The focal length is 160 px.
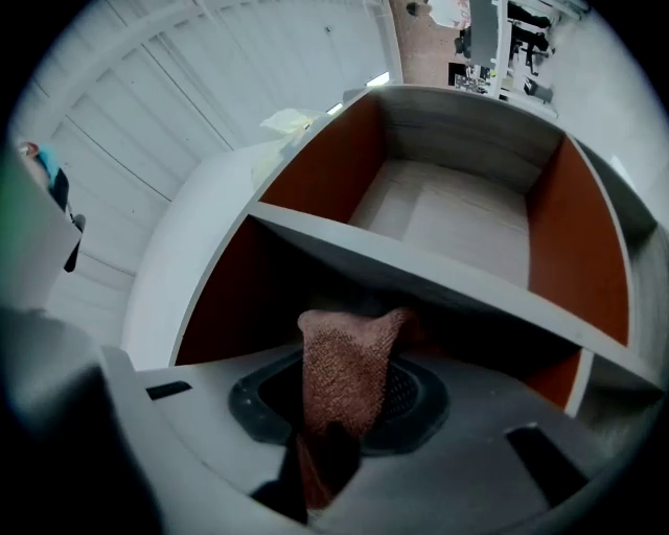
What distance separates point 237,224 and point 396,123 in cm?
27.6

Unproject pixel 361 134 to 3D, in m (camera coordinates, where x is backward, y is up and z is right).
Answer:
(-0.171, 0.170, 0.031)

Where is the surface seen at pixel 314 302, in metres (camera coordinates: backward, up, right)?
(-0.205, -0.051, -0.031)

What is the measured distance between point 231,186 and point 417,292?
58.2cm

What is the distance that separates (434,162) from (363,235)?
0.282m

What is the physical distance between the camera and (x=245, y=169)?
0.442 m

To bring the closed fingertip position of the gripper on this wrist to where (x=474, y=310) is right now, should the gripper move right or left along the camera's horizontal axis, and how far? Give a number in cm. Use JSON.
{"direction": "right", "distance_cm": 6.7}

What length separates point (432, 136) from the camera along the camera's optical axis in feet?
0.608

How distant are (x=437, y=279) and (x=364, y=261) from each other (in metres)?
0.032

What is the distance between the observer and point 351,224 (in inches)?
9.20

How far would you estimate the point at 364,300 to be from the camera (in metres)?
0.186

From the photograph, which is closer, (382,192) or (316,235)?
(316,235)

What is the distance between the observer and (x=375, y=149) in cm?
22.0

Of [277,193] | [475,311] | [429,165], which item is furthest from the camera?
[429,165]

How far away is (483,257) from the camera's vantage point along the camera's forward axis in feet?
0.526

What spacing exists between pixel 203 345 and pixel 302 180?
0.548 ft

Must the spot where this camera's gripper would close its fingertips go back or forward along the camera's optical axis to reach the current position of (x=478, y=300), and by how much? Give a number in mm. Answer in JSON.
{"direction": "back", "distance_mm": 62}

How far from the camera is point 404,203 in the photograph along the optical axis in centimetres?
22.2

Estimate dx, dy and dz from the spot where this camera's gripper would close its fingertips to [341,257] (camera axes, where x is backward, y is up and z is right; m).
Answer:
(0.020, 0.057, 0.009)

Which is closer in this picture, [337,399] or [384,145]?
[337,399]

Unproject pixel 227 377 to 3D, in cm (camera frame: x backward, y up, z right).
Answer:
(-4.9, -4.7, -4.6)

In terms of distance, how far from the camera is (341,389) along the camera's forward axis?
7.3 cm

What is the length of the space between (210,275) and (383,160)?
313 millimetres

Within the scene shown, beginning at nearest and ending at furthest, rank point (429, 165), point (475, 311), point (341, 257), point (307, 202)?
point (475, 311) < point (341, 257) < point (307, 202) < point (429, 165)

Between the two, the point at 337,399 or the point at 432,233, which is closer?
the point at 337,399

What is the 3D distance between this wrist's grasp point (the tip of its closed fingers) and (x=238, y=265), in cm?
8.7

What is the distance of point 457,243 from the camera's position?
17.7 centimetres
